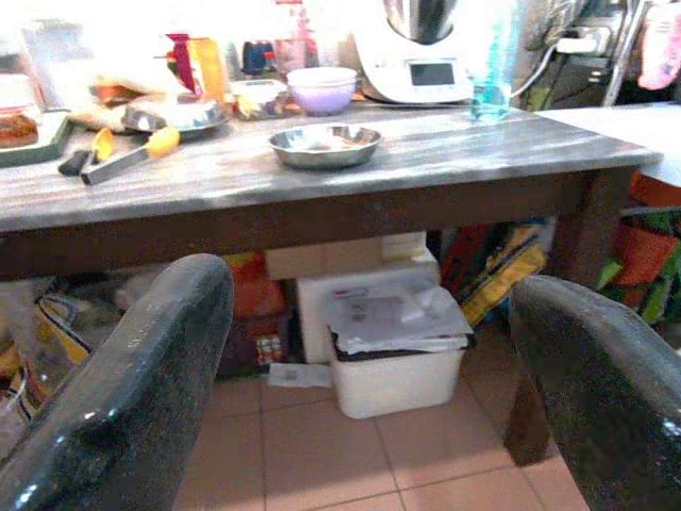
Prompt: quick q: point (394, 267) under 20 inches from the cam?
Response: nope

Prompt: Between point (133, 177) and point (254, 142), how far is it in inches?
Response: 8.1

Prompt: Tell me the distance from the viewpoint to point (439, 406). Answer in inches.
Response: 43.0

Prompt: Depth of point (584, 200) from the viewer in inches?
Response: 24.7

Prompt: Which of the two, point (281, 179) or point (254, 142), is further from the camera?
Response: point (254, 142)

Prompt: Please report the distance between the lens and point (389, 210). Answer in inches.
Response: 22.0

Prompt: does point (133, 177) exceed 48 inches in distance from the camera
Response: nope

